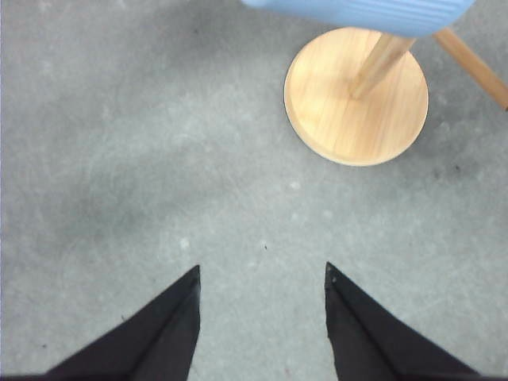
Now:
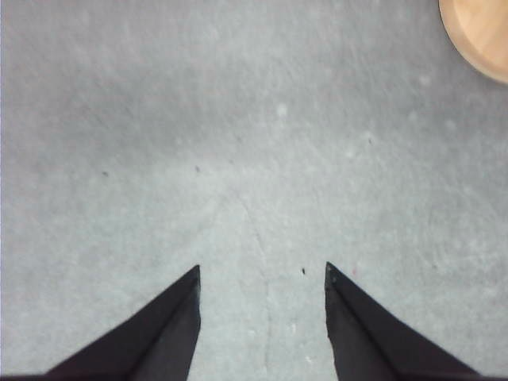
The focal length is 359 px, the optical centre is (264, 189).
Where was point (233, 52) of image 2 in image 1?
[131, 209]
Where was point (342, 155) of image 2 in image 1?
[245, 266]
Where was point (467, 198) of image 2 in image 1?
[363, 272]
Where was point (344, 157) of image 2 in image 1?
[248, 268]
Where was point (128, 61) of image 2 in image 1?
[43, 243]
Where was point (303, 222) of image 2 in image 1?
[227, 338]
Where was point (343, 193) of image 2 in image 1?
[255, 300]
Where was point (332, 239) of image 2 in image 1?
[257, 345]
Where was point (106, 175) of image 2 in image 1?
[42, 347]
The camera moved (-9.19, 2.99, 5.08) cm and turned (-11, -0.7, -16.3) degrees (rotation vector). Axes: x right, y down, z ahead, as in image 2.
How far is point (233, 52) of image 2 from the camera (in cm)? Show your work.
In image 1: (131, 209)
Lens distortion: small
With the camera's turn undone = (131, 209) rotated by (11, 0.7, 16.3) degrees = (143, 102)
Shift in x = 143 − 233 = -90 px
Pixels from centre = 143 − 264 = -121 px
Depth = (focal length × move right − pixels from centre × move ahead) ÷ shift = (359 × (-9.19) − (-121) × 5.08) ÷ (-90) = (-3299.21 − (-614.68)) ÷ (-90) = -2684.53 ÷ (-90) = 29.8 cm
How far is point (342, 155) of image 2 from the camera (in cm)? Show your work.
In image 1: (245, 266)
Lens distortion: small
With the camera's turn undone = (245, 266) rotated by (11, 0.7, 16.3) degrees = (239, 189)
Shift in x = 239 − 342 = -103 px
Pixels from centre = 239 − 264 = -25 px
Depth = (focal length × move right − pixels from centre × move ahead) ÷ shift = (359 × (-9.19) − (-25) × 5.08) ÷ (-103) = (-3299.21 − (-127)) ÷ (-103) = -3172.21 ÷ (-103) = 30.8 cm
